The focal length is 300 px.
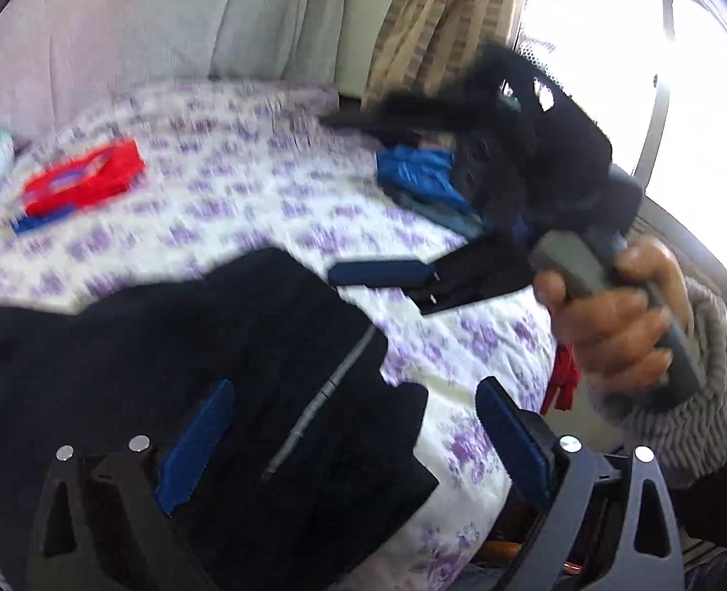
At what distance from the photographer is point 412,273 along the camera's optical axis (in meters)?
0.172

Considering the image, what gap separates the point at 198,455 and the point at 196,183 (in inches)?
18.06

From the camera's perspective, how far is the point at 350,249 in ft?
1.125

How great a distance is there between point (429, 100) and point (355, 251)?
25.0 centimetres

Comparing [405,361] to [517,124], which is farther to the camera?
[405,361]

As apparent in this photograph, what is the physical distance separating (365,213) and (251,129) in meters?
0.459

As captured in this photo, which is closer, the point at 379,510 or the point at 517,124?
the point at 517,124

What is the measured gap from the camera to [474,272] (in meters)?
0.170

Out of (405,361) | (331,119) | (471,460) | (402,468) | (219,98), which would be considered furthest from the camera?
(219,98)

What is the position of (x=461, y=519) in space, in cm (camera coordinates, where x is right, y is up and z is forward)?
(6.0, -13.4, 14.0)

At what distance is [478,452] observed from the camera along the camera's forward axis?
0.182 m

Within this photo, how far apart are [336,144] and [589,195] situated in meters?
0.788

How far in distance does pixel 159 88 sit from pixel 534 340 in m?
0.947

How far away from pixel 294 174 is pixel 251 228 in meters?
0.241

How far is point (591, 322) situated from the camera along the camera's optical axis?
0.099 metres

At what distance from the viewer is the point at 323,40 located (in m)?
0.776

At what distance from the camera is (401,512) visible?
131 millimetres

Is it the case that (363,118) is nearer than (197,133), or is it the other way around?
(363,118)

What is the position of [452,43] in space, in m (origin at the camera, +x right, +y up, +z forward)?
(0.262, 0.722, 0.624)

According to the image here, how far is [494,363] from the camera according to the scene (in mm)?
251

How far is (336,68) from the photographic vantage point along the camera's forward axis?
86.7 centimetres

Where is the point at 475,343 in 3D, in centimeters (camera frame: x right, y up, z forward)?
(10.4, -4.4, 26.7)

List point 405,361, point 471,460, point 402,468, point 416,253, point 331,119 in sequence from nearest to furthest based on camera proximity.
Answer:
point 331,119 → point 402,468 → point 471,460 → point 405,361 → point 416,253
